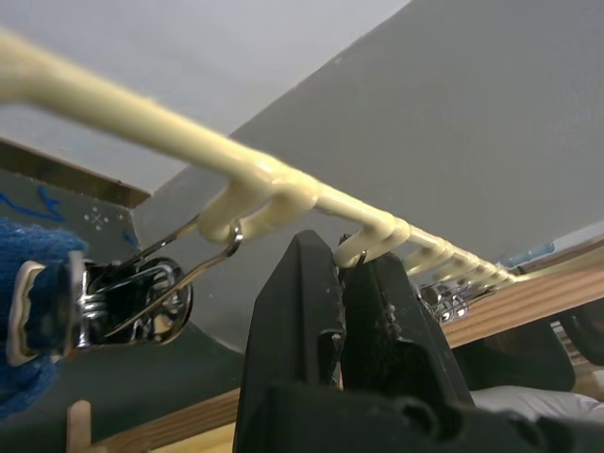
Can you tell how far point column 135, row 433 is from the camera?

57.4 cm

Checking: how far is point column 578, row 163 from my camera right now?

47.7 cm

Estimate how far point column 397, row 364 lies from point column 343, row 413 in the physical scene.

1.8 cm

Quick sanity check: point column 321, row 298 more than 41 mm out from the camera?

yes

